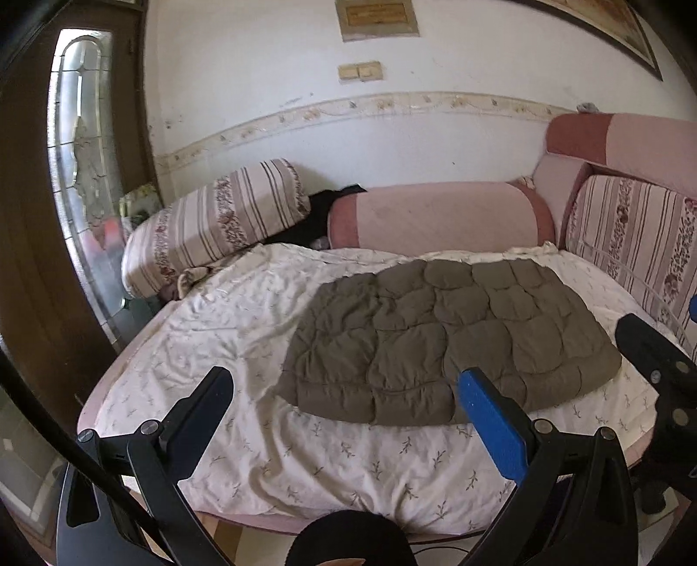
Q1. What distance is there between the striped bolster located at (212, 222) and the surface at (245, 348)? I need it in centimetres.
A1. Roughly 51.1 centimetres.

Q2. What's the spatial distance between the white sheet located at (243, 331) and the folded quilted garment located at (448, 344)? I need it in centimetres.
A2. Roughly 43.9 centimetres.

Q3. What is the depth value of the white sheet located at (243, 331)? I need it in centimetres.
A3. Roughly 57.2 centimetres.

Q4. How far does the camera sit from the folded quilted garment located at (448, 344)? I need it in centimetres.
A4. Roughly 34.0 centimetres.

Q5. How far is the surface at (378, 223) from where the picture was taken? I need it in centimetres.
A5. Roughly 83.5 centimetres.

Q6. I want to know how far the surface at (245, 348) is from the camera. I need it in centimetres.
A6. Roughly 51.2 centimetres.

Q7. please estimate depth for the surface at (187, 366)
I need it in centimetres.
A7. Roughly 47.8 centimetres.

